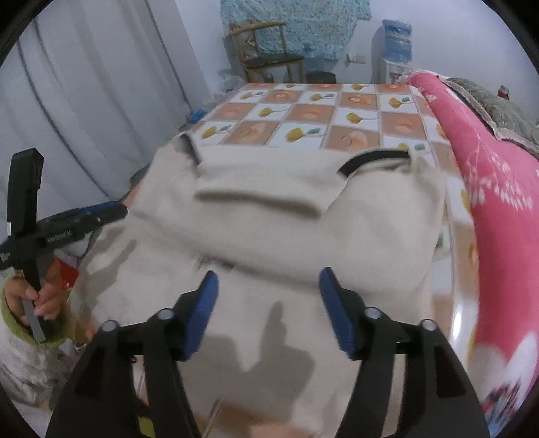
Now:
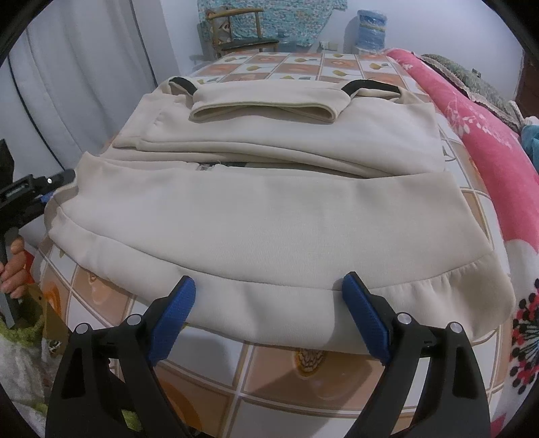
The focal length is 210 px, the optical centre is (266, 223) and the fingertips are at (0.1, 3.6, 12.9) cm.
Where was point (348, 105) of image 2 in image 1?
[341, 193]
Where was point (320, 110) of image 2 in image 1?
[306, 208]
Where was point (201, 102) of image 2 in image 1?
[202, 181]
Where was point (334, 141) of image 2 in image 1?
[315, 253]
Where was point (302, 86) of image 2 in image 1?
[297, 165]
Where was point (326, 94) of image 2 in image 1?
[318, 180]
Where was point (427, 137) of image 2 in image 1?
[423, 229]
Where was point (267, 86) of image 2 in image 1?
[262, 166]
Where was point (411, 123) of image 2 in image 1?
[411, 206]
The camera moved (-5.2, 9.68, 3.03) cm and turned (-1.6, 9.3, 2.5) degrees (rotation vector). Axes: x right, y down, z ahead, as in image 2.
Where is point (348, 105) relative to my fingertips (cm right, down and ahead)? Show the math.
Match in image 1: (341, 193)
Lens distortion: too large to triangulate
Depth by eye ≈ 20.9 cm
Right of the camera ≈ 9.8 cm
Down from the camera ≈ -14.1 cm
Offset = (right, down, depth) - fingertips = (9.8, -14.1, 20.9) - (0.1, 3.6, 12.9) = (9.7, -17.7, 8.0) cm
Would closing now pinch that exact spot? no
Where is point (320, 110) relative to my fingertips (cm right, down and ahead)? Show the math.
Match in image 1: (306, 208)
Lens distortion: too large to triangulate
Depth by eye ≈ 20.5 cm
Right of the camera ≈ 6.1 cm
Down from the camera ≈ -12.7 cm
Offset = (right, down, depth) - fingertips = (6.1, -12.7, 20.5) - (0.1, 3.6, 12.9) = (6.0, -16.3, 7.6) cm
Would closing now pinch that exact spot? no
